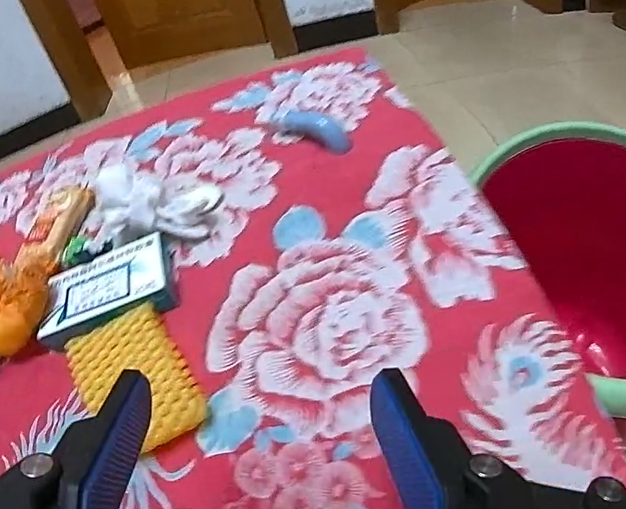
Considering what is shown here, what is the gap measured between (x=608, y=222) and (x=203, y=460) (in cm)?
39.2

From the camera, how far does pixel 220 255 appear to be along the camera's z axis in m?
0.277

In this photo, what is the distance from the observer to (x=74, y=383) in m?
0.228

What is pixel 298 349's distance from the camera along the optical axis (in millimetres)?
223

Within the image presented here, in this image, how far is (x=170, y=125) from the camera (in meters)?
0.408

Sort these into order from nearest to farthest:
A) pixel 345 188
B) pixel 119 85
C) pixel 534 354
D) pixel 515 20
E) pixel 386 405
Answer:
pixel 386 405
pixel 534 354
pixel 345 188
pixel 515 20
pixel 119 85

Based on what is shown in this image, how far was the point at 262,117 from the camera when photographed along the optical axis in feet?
1.255

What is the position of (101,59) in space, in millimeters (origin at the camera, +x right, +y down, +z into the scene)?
(-1211, -1162, 2280)

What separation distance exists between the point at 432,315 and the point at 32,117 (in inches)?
81.18

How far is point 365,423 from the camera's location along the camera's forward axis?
7.52 inches

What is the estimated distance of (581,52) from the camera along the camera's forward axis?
146.8cm

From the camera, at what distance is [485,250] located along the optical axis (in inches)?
9.56

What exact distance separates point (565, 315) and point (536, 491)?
45.2 centimetres

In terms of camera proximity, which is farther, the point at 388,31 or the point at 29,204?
the point at 388,31

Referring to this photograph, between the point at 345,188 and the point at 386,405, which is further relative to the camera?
the point at 345,188

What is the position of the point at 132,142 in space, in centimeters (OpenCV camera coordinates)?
(-17.1, -10.8, 40.2)

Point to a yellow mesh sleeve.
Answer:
(143, 363)

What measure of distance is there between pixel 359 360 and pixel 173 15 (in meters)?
2.094
